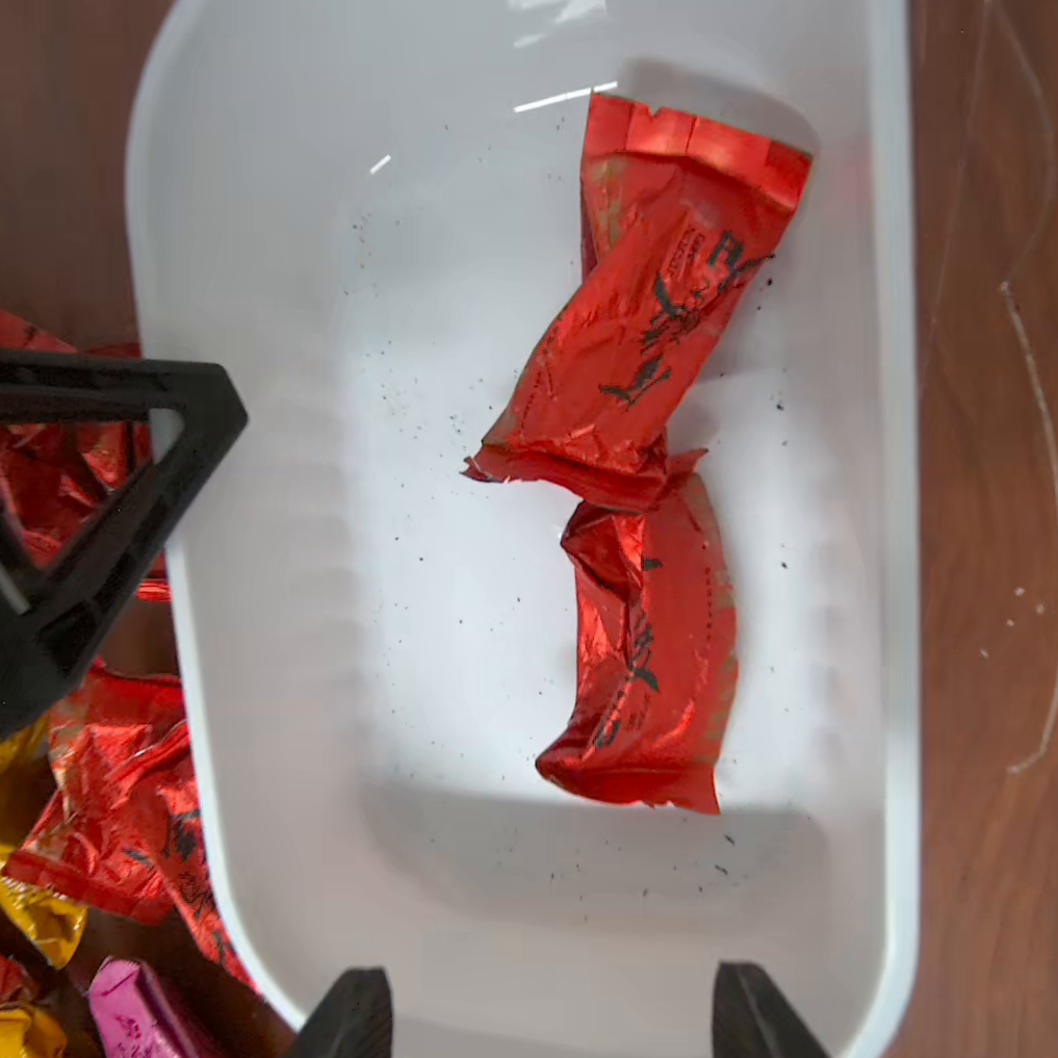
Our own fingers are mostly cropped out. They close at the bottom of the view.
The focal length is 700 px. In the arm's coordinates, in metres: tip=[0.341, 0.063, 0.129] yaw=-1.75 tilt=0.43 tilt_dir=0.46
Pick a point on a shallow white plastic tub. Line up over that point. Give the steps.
Shallow white plastic tub: pixel (356, 140)
Spot straight below the gripper: (658, 775)
Offset right in the picture ~ -0.091 m
Offset up in the picture ~ 0.162 m
Picture right, in the arm's axes = (cos(yaw), sin(yaw)) = (cos(-1.75), sin(-1.75)) = (-0.178, -0.984)
Picture up, in the arm's axes = (-sin(yaw), cos(yaw)) = (0.984, -0.178)
Move = offset right * picture right + offset up * picture up = -0.091 * (-0.178, -0.984) + 0.162 * (0.984, -0.178) = (0.176, 0.061) m
Target = tip + move = (0.341, 0.063) + (0.176, 0.061) = (0.517, 0.124) m
Distance to move = sqrt(0.176**2 + 0.061**2) = 0.186 m
Already lined up (within 0.02 m)? 0.186 >= 0.02, so no
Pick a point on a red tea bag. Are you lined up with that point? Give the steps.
Red tea bag: pixel (654, 595)
Spot straight below the gripper: (658, 775)
Offset right in the picture ~ -0.001 m
Offset up in the picture ~ 0.047 m
Picture right, in the arm's axes = (cos(yaw), sin(yaw)) = (cos(-1.75), sin(-1.75)) = (-0.178, -0.984)
Picture up, in the arm's axes = (-sin(yaw), cos(yaw)) = (0.984, -0.178)
Move = offset right * picture right + offset up * picture up = -0.001 * (-0.178, -0.984) + 0.047 * (0.984, -0.178) = (0.046, -0.007) m
Target = tip + move = (0.341, 0.063) + (0.046, -0.007) = (0.387, 0.056) m
Distance to move = sqrt(0.046**2 + (-0.007)**2) = 0.047 m
Lined up (within 0.02 m)? 0.047 >= 0.02, so no
